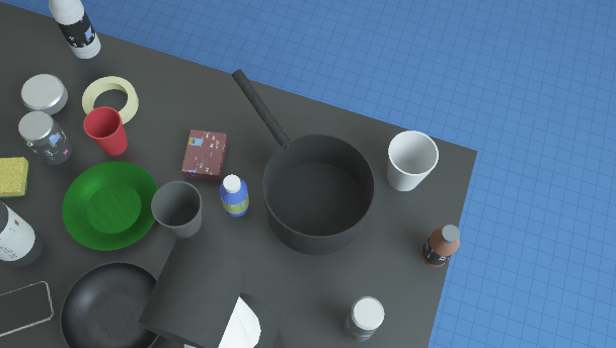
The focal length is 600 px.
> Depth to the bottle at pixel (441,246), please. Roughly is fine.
Approx. 103 centimeters
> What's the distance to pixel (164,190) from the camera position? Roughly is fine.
Approx. 107 centimeters
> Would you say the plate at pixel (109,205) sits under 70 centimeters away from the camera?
No
